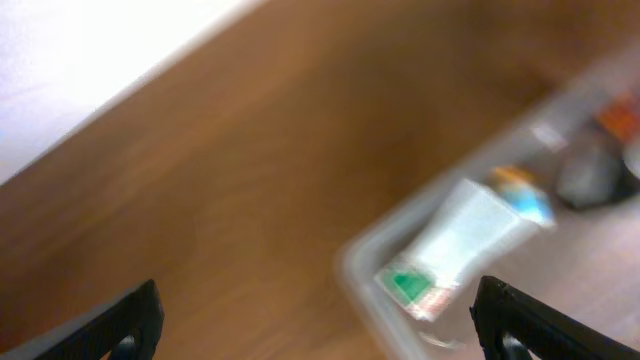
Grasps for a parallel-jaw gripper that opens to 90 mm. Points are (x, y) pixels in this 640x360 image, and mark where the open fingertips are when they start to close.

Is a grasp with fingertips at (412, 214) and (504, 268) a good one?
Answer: Yes

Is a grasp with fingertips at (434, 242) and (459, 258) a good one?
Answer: No

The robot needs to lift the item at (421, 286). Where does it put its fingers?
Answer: [[410, 227], [478, 280]]

